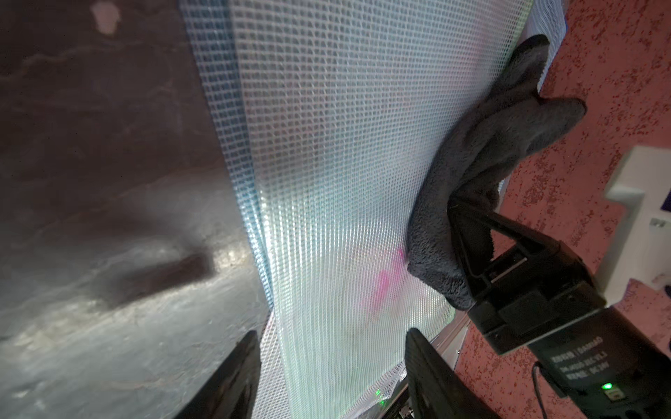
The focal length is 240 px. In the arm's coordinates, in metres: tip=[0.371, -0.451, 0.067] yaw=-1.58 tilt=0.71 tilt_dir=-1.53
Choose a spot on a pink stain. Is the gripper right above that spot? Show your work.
Pink stain: at (383, 286)
Going straight down, the gripper lands at: (276, 276)
Offset right in the picture ≈ 0.100 m
Offset up in the picture ≈ -0.065 m
Picture right, in the arm's axes = (cos(yaw), sin(yaw)) = (cos(-1.58), sin(-1.58)) = (-0.009, -1.000)
Picture up, in the arm's axes = (-sin(yaw), cos(yaw)) = (1.000, -0.009)
Move = offset right * picture right + offset up * picture up = 0.100 * (-0.009, -1.000) + (-0.065) * (1.000, -0.009) = (-0.066, -0.099) m
New position = tip + move = (0.371, -0.451) + (-0.066, -0.099) = (0.305, -0.550) m
Length of the move = sqrt((-0.066)^2 + (-0.099)^2) = 0.119 m
Lined up (within 0.02 m)? 0.119 >= 0.02, so no
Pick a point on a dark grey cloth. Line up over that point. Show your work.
Dark grey cloth: at (483, 144)
Going straight down, the gripper lands at: (276, 276)
Offset right in the picture ≈ 0.185 m
Offset up in the picture ≈ 0.047 m
Picture right, in the arm's axes = (cos(yaw), sin(yaw)) = (cos(-1.58), sin(-1.58)) = (-0.009, -1.000)
Picture up, in the arm's axes = (-sin(yaw), cos(yaw)) = (1.000, -0.009)
Move = offset right * picture right + offset up * picture up = 0.185 * (-0.009, -1.000) + 0.047 * (1.000, -0.009) = (0.045, -0.185) m
New position = tip + move = (0.371, -0.451) + (0.045, -0.185) = (0.416, -0.636) m
Length of the move = sqrt(0.045^2 + (-0.185)^2) = 0.190 m
Lined up before the move (within 0.02 m)? 0.190 >= 0.02, so no
